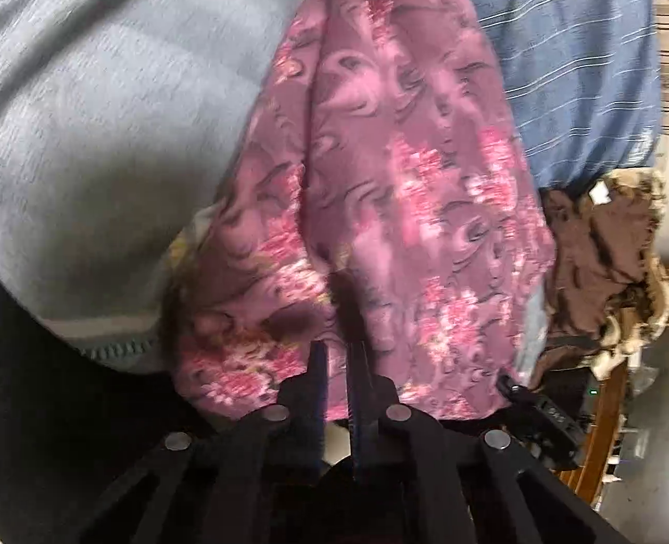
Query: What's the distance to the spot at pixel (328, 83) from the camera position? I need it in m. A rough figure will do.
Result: 0.13 m
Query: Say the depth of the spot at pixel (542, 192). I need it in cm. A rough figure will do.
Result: 64 cm
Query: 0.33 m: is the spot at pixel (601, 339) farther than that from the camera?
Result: yes
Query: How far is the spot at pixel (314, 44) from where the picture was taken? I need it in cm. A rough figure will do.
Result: 13 cm
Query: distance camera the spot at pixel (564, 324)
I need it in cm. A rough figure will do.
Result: 64 cm
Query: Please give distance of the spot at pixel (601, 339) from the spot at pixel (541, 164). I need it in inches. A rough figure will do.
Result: 20 in
